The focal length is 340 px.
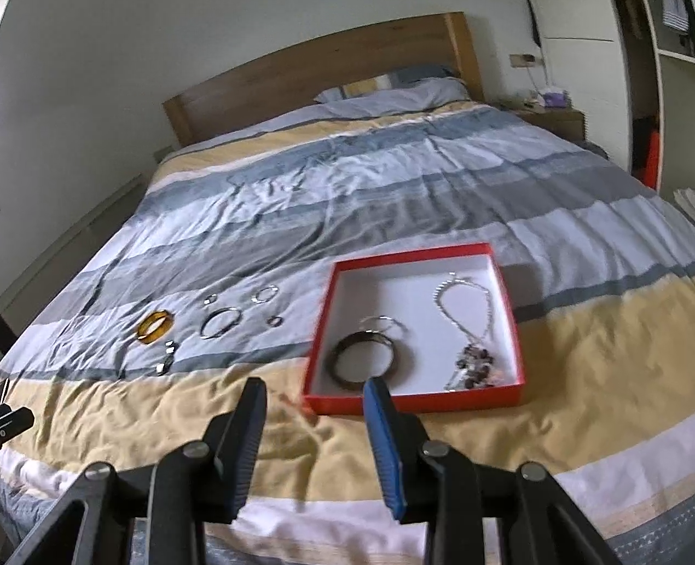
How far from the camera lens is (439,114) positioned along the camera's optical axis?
4.080 ft

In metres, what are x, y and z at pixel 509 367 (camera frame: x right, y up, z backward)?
(0.160, -0.080, -0.296)

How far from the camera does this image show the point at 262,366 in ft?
1.26

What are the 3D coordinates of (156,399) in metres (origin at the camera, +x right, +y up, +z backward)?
(-0.254, -0.156, -0.378)

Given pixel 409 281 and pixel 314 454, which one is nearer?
pixel 314 454

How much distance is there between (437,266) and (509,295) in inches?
4.07

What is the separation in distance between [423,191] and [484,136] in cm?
43.9

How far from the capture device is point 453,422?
26.9cm

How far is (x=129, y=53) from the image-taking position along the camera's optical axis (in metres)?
1.47

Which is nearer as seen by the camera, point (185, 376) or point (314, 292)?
point (185, 376)

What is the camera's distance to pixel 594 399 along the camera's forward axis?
0.771 feet

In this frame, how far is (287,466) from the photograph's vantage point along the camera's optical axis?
0.905 ft

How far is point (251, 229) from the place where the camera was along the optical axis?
28.63 inches

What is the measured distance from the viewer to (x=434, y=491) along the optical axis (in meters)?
0.07

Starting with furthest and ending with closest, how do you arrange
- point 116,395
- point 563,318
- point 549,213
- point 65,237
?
point 65,237, point 549,213, point 116,395, point 563,318

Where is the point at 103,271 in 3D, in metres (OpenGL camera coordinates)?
(-0.732, 0.041, -0.819)

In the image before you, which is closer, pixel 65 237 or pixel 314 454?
pixel 314 454

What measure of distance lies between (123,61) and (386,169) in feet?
6.78

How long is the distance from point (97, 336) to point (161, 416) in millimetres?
335

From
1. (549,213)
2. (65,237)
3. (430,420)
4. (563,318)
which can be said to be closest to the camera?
(430,420)

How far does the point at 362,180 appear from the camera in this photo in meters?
0.80

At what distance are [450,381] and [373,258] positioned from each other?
0.20 metres

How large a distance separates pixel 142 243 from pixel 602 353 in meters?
1.13
